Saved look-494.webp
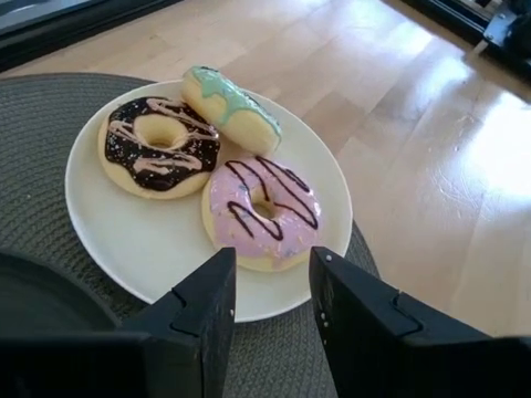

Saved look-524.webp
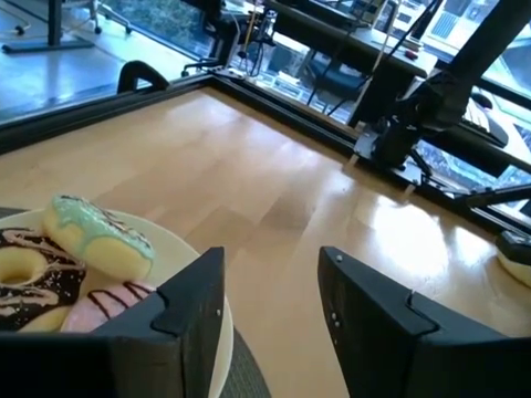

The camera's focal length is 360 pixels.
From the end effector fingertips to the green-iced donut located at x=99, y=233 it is 14.4 centimeters.
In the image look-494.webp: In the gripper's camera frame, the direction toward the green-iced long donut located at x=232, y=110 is up.
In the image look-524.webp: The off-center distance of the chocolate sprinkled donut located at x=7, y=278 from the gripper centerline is 15.4 centimeters to the left.
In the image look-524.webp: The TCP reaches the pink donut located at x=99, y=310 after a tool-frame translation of 9.4 centimeters to the left, 7.7 centimeters down and 8.1 centimeters forward.
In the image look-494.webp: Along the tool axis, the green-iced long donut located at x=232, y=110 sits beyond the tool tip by 13.3 centimeters.
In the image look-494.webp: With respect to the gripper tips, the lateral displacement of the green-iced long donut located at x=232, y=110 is 1.6 centimeters to the left.
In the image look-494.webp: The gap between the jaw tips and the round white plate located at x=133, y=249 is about 12.8 centimeters.
